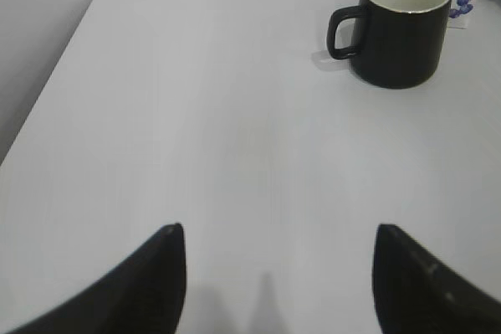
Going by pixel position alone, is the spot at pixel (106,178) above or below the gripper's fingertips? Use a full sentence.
In the image, the spot at pixel (106,178) is above the gripper's fingertips.
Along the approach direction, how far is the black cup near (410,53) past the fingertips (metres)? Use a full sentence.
The along-axis distance from the fingertips to the black cup near (410,53) works out to 0.290 m.
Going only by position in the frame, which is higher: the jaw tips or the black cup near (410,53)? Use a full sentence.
In the frame, the black cup near (410,53) appears higher than the jaw tips.
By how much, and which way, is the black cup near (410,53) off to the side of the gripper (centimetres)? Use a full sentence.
The TCP must translate sideways to align with the black cup near (410,53), by 12.7 cm to the right.
